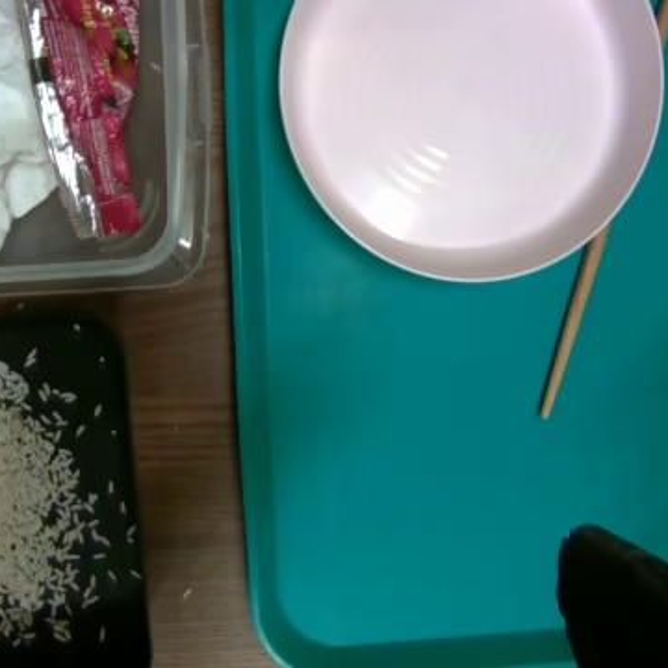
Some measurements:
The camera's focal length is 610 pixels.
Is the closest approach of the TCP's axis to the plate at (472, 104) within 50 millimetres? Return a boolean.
false
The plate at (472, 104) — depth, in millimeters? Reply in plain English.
The camera is 301 millimetres from the plate at (472, 104).
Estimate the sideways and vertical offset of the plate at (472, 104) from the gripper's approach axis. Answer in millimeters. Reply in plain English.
To center the plate at (472, 104) on the tool axis, the gripper moves 99 millimetres to the right and 44 millimetres up.
